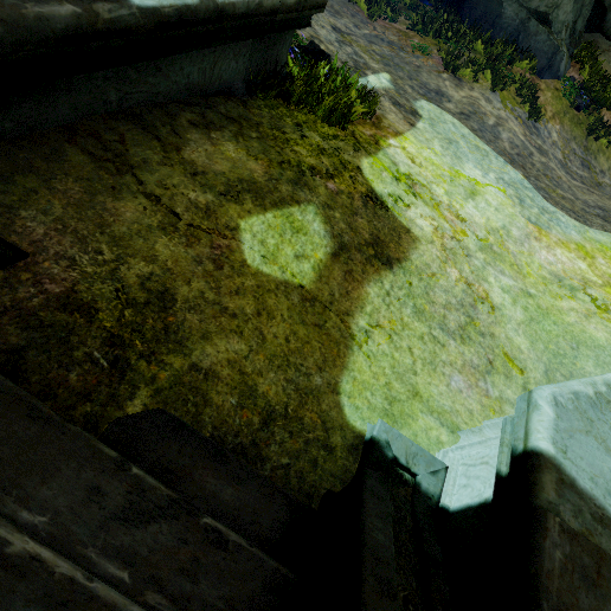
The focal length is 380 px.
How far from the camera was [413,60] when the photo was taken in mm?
8734

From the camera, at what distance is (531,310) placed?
153 inches

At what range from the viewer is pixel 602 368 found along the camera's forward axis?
355cm

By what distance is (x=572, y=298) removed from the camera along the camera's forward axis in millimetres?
4346

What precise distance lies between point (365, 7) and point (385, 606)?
38.0ft

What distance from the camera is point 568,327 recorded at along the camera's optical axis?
12.8ft

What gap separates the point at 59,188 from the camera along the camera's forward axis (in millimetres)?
2079

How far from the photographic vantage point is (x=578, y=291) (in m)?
4.50

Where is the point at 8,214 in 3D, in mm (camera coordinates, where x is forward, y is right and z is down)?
(1877, -1344, -401)

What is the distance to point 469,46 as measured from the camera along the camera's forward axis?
994 centimetres

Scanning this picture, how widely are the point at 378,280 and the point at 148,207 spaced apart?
1.73 meters

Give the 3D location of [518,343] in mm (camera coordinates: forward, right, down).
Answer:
(3418, 2012, 371)

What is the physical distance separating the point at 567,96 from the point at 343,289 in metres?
12.0

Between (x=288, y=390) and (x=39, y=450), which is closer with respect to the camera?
(x=39, y=450)

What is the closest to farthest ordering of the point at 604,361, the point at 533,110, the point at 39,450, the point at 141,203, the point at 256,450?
the point at 39,450 → the point at 256,450 → the point at 141,203 → the point at 604,361 → the point at 533,110

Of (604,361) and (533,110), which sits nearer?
(604,361)

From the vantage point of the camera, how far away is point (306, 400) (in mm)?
2145

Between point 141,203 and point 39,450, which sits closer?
point 39,450

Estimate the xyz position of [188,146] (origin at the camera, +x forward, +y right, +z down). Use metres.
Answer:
(2.74, -0.78, -1.07)

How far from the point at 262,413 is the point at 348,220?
1.95 m

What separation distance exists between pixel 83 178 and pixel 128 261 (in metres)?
0.56

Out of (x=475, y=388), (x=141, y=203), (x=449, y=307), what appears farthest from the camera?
(x=449, y=307)

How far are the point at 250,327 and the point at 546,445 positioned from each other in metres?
1.57
